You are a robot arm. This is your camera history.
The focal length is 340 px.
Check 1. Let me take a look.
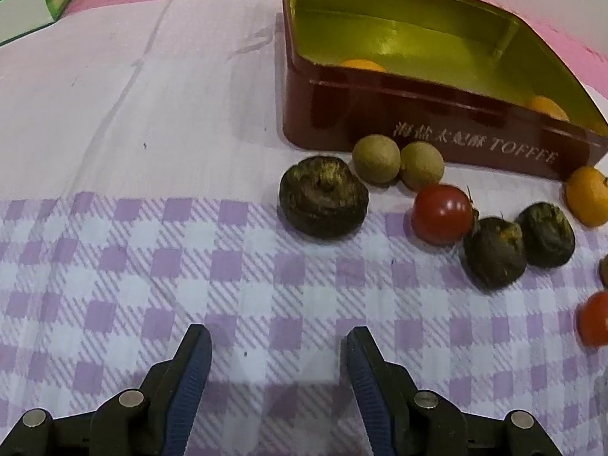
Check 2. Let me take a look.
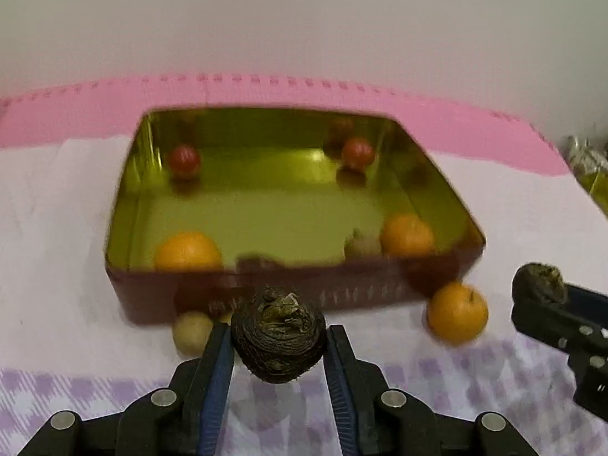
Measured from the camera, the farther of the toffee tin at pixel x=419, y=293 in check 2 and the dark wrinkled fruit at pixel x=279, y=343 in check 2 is the toffee tin.
